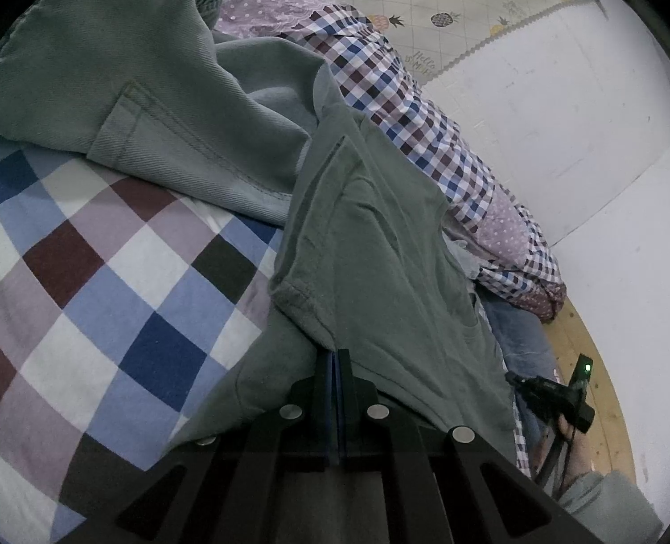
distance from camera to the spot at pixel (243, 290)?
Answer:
10.7 centimeters
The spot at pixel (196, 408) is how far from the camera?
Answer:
6.5 centimeters
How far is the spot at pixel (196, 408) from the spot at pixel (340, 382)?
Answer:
5.2 centimeters
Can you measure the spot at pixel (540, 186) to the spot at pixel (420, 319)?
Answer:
132.6 centimeters
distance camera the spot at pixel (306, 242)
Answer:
12.7 centimeters
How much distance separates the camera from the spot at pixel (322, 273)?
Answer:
13.0 centimeters
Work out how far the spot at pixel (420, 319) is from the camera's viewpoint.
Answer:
16.4 centimeters
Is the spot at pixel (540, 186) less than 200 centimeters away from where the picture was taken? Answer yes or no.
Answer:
yes
